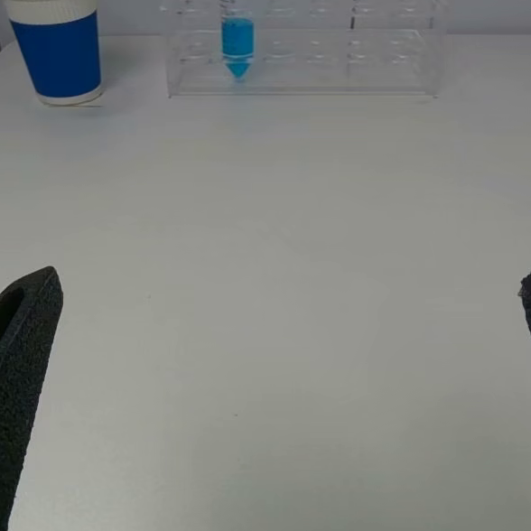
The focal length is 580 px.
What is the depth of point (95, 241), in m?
0.364
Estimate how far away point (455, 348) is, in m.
0.293
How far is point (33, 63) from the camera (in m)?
0.499
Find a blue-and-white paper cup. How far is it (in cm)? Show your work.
Position in the image: (57, 59)
Edge pixels: (19, 43), (97, 39)
Size in pixels = sqrt((97 - 19)**2 + (43 - 39)**2) = 78 px
True size ~ 6.5 cm
Depth = focal length * true size / size in pixels = 580 * 6.5 / 78 = 48.3 cm
